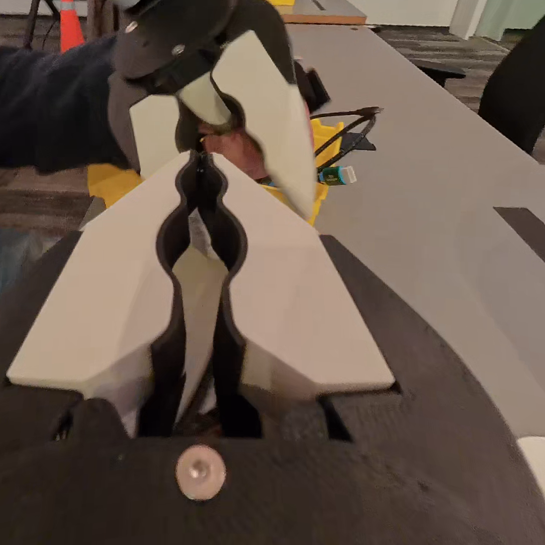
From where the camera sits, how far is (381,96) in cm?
96.7

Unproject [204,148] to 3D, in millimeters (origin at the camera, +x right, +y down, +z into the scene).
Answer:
(-38, -70, 212)

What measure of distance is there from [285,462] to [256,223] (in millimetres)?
55

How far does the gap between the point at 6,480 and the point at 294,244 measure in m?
0.067

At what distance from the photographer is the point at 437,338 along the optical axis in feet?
0.268

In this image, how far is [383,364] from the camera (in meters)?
0.075

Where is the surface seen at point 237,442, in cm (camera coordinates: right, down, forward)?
(-0.5, 2.1, 5.8)

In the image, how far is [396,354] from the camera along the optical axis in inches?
3.04

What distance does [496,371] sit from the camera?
425 mm

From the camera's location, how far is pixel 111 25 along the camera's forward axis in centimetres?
170.1

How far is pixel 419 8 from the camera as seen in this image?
4.534 meters

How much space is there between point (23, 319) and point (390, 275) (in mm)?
463

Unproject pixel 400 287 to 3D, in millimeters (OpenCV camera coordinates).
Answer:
(134, 8, 488)

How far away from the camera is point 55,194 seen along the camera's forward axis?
1.660 metres

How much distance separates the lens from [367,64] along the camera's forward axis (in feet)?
3.851
